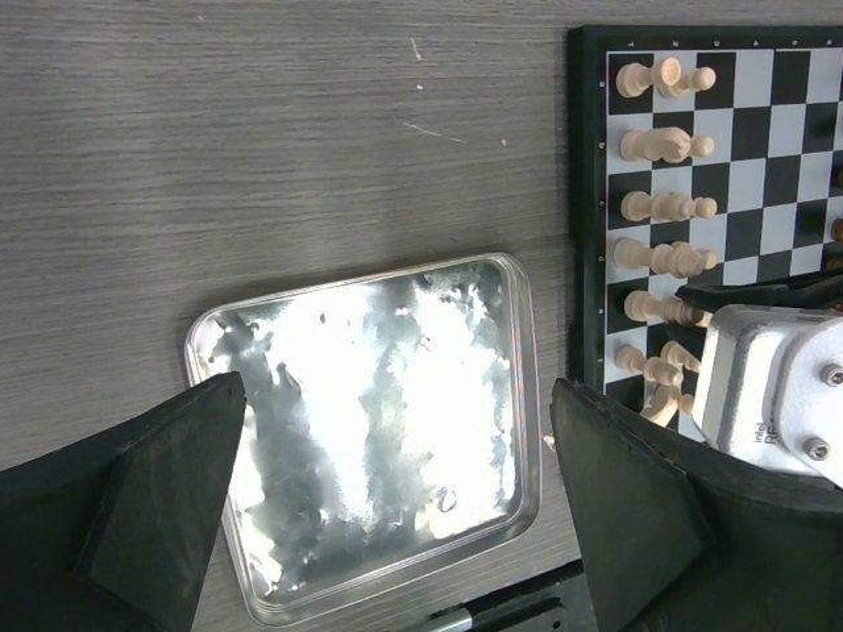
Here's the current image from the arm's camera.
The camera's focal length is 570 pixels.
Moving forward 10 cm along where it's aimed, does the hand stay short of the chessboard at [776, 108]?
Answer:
yep
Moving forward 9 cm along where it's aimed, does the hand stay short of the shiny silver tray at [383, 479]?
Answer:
nope
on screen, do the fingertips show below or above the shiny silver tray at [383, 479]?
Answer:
above
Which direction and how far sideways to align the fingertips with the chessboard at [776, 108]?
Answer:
238 mm right
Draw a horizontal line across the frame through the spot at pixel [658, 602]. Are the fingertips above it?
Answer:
yep
